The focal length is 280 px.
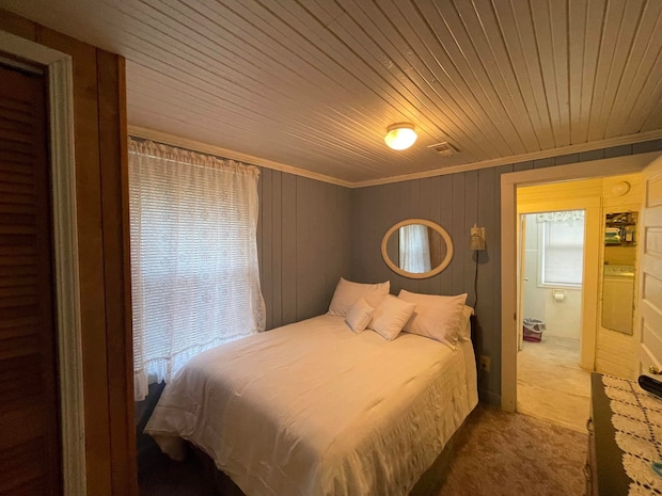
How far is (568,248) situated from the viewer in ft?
15.3

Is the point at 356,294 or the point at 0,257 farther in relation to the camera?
the point at 356,294

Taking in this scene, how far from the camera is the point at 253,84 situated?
1318 millimetres

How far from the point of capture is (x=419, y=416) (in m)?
1.54

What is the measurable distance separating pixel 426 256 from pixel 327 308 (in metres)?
1.27

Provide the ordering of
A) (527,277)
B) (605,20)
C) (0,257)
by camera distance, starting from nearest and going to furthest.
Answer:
(0,257) < (605,20) < (527,277)

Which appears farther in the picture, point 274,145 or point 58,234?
point 274,145

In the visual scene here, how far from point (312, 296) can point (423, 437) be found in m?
1.77

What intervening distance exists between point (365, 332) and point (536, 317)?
3977 millimetres

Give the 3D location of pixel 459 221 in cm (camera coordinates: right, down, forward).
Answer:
(129, -27, 281)

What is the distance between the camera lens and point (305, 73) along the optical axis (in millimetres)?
1223

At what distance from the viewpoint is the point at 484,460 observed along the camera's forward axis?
1927 millimetres

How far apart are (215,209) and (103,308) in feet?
4.44

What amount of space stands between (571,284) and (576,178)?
322 centimetres

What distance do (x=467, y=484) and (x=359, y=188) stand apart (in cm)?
291

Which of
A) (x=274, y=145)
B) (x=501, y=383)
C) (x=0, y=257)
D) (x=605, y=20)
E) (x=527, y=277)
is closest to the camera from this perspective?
(x=0, y=257)

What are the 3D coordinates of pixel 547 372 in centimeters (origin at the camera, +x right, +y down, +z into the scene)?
(255, 148, 331)

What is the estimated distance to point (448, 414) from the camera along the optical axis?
6.19 ft

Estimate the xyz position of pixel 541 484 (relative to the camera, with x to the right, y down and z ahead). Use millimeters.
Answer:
(1301, 1465, 1726)

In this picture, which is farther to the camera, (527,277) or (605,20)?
(527,277)

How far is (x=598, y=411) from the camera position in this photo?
1090 millimetres

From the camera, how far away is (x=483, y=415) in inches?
96.9

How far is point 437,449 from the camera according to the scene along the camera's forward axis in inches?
66.0
